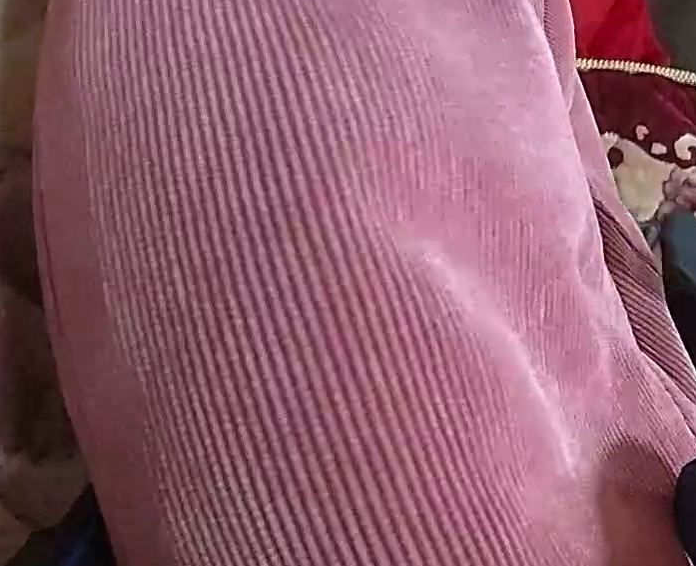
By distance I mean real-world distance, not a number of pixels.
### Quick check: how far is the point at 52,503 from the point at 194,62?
8.8 cm

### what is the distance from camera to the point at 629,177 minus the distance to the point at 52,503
45.3 cm

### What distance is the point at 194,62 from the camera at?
8.5 cm

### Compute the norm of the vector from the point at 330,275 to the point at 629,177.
56.9 cm

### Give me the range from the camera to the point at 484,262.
9.3 cm

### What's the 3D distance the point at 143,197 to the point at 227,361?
2.6 cm

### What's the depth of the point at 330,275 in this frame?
7.9 cm

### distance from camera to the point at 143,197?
8.3 cm

